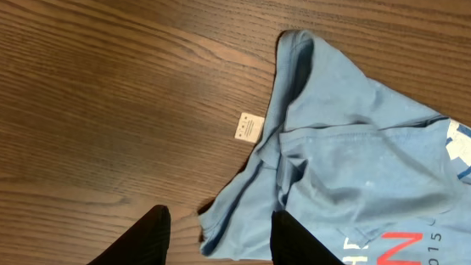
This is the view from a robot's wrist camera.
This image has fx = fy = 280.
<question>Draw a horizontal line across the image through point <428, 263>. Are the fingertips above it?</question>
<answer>yes</answer>
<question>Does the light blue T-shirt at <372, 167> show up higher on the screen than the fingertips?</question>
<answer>yes</answer>
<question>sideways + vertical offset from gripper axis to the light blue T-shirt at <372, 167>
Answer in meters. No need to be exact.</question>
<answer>0.16 m right, then 0.10 m down</answer>
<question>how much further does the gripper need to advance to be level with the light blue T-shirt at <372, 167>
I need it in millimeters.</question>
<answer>174 mm</answer>
